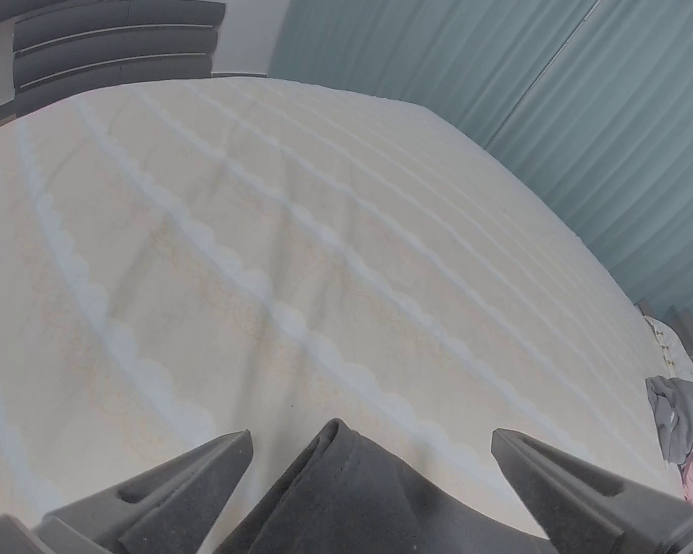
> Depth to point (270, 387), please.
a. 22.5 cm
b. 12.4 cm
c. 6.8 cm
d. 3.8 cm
b. 12.4 cm
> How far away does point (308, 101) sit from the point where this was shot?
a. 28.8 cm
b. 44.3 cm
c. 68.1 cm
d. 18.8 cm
b. 44.3 cm
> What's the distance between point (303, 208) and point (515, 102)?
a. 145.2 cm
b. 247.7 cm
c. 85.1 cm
a. 145.2 cm
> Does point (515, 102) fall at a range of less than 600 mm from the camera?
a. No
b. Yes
a. No
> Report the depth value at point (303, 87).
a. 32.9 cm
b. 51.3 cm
b. 51.3 cm
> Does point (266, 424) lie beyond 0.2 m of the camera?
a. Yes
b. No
b. No
